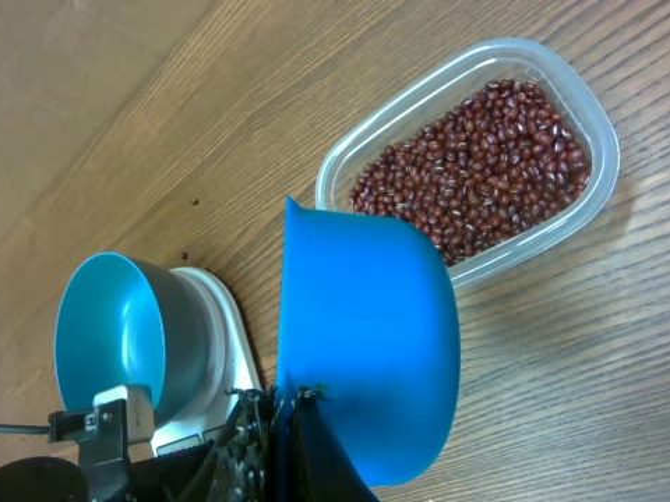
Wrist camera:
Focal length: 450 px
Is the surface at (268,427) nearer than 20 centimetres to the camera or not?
Yep.

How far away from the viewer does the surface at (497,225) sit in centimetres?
26.6 centimetres.

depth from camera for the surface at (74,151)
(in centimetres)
59.9 centimetres.

